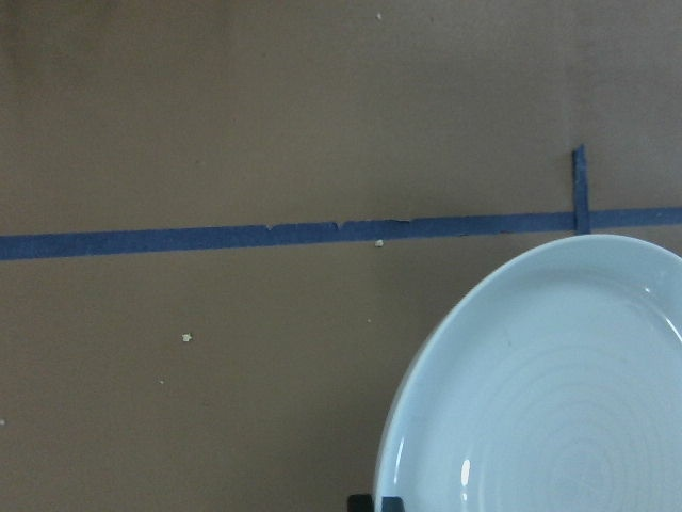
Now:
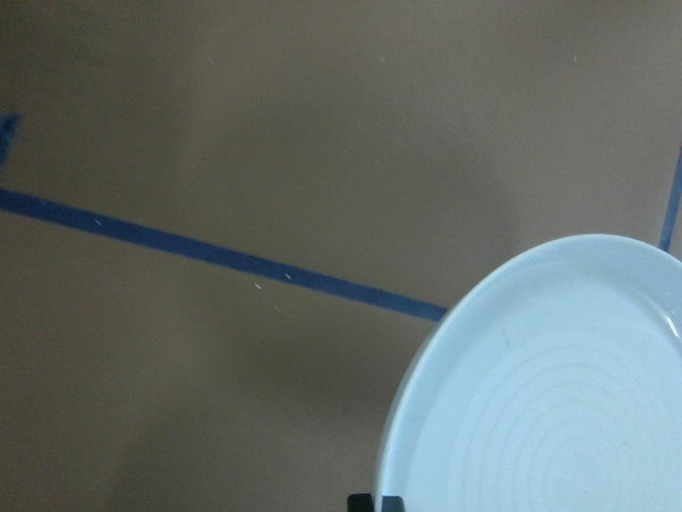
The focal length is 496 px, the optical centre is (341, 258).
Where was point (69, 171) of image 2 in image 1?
[626, 183]
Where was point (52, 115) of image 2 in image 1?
[601, 144]
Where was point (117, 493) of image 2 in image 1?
out of view
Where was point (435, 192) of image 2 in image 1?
out of view
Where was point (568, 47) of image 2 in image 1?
out of view
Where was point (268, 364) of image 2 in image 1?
out of view
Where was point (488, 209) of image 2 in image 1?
out of view
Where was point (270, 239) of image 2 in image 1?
out of view
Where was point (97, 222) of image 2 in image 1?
[655, 217]
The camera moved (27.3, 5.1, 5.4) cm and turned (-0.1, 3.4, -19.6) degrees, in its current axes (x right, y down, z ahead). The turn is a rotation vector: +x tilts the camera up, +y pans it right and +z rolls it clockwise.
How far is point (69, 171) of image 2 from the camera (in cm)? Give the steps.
In image 1: (626, 183)
Lens distortion: small
With the camera's turn undone = (626, 183) rotated by (0.1, -3.4, 19.6) degrees = (597, 276)
Disparity in x = 597 - 69 = 528 px
Pixels from centre = 597 - 341 = 256 px
Depth = (focal length * move right - pixels from centre * move ahead) / disparity = (496 * 27.3 - 256 * 5.4) / 528 = (13540.8 - 1382.4) / 528 = 12158.4 / 528 = 23.0 cm
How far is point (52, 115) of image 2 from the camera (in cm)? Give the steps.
In image 1: (601, 144)
Lens distortion: small
With the camera's turn undone = (601, 144) rotated by (0.1, -3.4, 19.6) degrees = (587, 233)
Disparity in x = 587 - 52 = 535 px
Pixels from centre = 587 - 341 = 246 px
Depth = (focal length * move right - pixels from centre * move ahead) / disparity = (496 * 27.3 - 246 * 5.4) / 535 = (13540.8 - 1328.4) / 535 = 12212.4 / 535 = 22.8 cm
